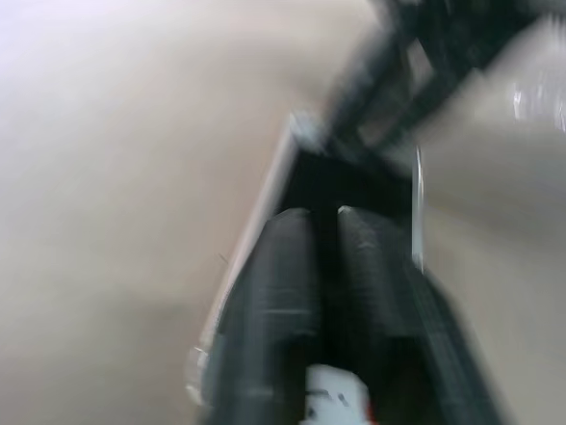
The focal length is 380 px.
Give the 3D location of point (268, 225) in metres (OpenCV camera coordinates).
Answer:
(-0.003, 0.003, 0.088)

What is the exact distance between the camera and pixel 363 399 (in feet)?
0.21

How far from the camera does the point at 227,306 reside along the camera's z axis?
68 mm

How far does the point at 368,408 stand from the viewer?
6.5 cm

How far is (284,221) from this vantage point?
0.08 meters

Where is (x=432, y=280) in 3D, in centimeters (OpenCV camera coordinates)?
(2.7, 1.2, 6.9)

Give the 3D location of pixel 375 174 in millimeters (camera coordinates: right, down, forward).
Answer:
(33, -13, 133)

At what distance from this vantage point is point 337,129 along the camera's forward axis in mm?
136

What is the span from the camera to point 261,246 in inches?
2.96

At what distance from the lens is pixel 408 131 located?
12.6 centimetres

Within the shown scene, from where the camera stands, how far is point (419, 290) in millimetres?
63

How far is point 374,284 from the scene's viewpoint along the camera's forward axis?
0.207 feet
